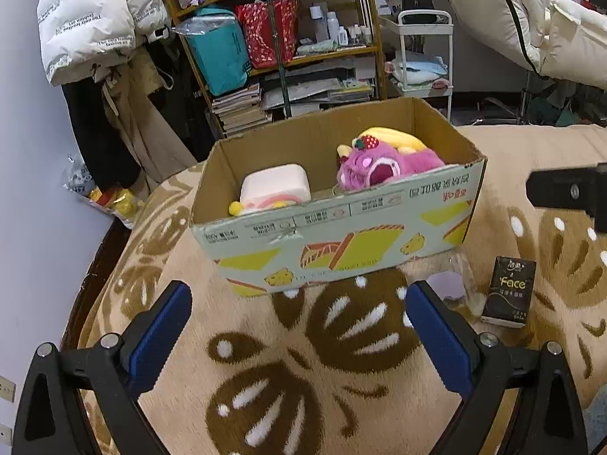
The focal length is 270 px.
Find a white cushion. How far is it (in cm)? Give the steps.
Location: (276, 185)
Edges: (240, 194), (308, 181)
Size in pixels = sqrt((308 - 240)^2 + (194 - 181)^2) = 69 px
True size ≈ 7.9 cm
Distance from the camera = focal length * true size / size in pixels = 270 * 7.9 / 69 = 30.9 cm
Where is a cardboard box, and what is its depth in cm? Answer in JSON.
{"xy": [346, 237], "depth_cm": 20.8}
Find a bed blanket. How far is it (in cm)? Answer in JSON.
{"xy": [303, 359], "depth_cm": 21.4}
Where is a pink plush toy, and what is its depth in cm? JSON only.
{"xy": [385, 169], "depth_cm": 20.1}
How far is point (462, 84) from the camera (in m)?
1.134
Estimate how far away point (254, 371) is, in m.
0.210
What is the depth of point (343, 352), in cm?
21.3
